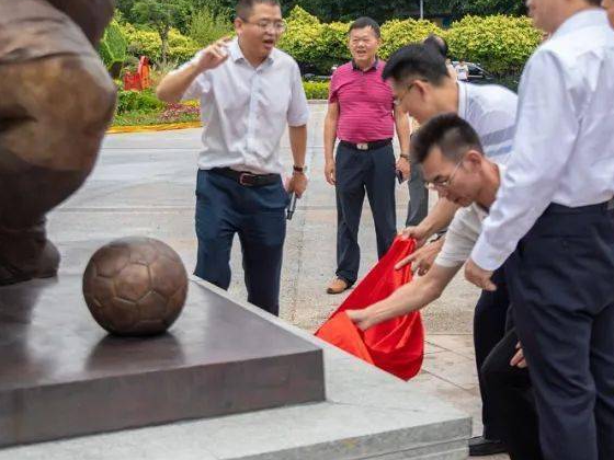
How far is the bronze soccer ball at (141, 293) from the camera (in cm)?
315.2
